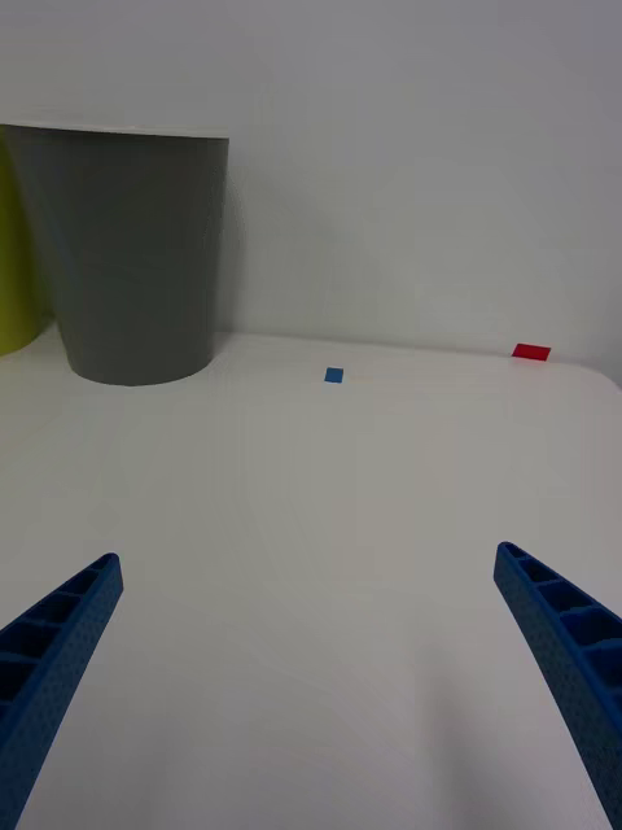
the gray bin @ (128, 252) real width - 16.5 cm
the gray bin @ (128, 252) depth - 44.4 cm
